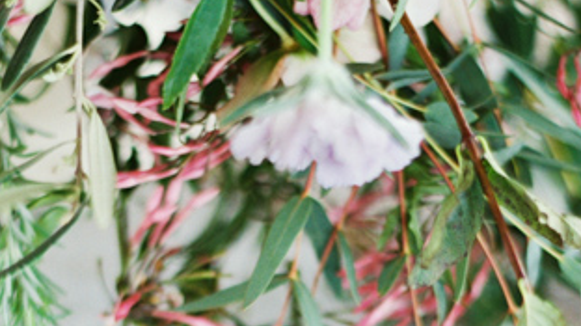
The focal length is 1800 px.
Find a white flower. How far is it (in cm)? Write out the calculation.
Location: (326, 129)
Opposite edges: (244, 120), (421, 140)
Apparent size = sqrt((421 - 244)**2 + (140 - 120)**2) = 178 px
Real size ~ 4.6 cm
Distance = focal length * real size / apparent size = 1800 * 4.6 / 178 = 46.5 cm
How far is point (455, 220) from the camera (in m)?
0.570
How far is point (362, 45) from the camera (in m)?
0.616
